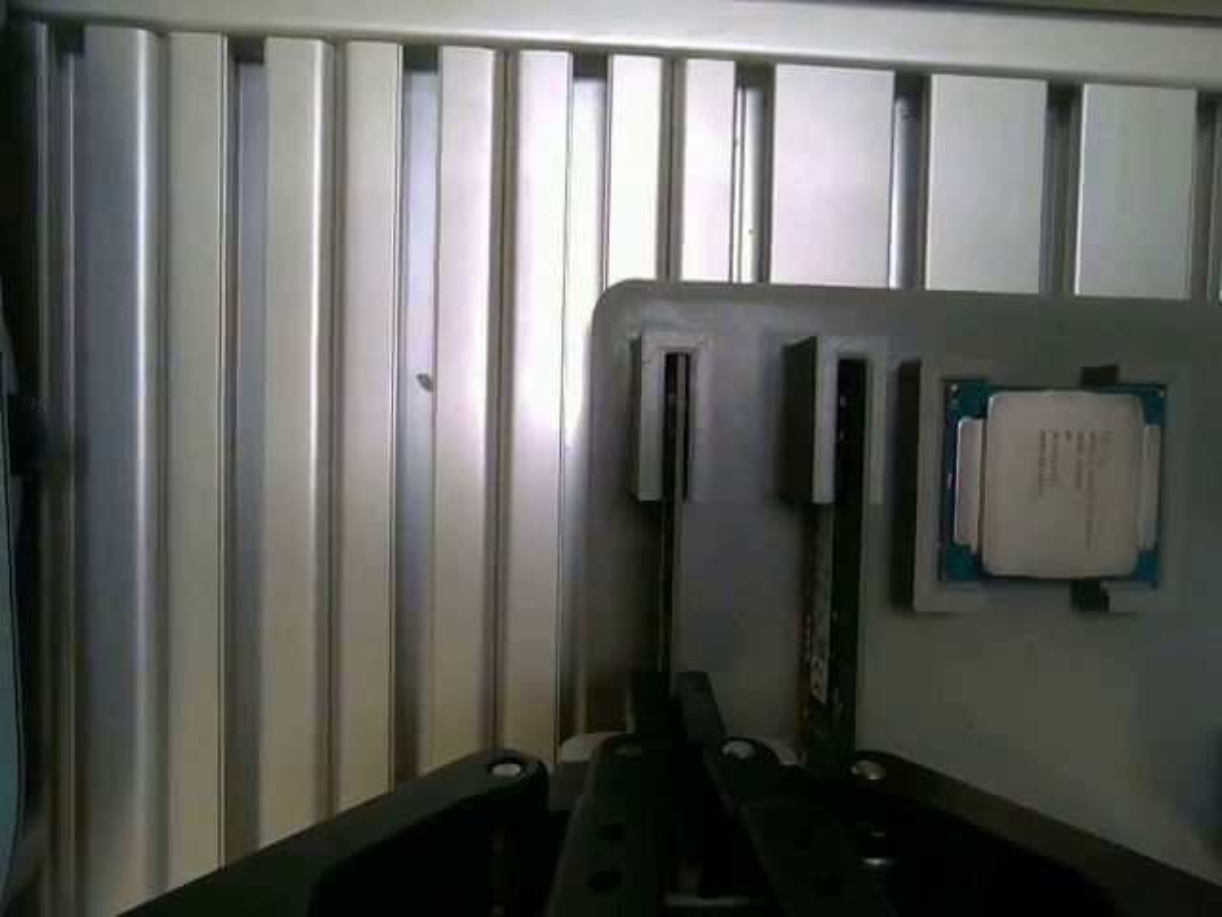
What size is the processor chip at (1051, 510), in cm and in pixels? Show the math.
True span ≈ 4.2 cm
Opposite edges: (1050, 577), (1054, 390)
Span in pixels = √((1054 − 1050)² + (577 − 390)²) = 187 px
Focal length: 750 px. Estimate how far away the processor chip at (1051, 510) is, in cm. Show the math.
Depth = focal length × true span ÷ span in pixels = 750 × 4.2 ÷ 187 = 16.8 cm
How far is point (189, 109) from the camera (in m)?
0.176
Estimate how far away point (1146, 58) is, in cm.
18.9
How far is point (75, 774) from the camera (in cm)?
17.7
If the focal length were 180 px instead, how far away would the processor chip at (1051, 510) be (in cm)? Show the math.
Depth = focal length × true span ÷ span in pixels = 180 × 4.2 ÷ 187 = 4.0 cm
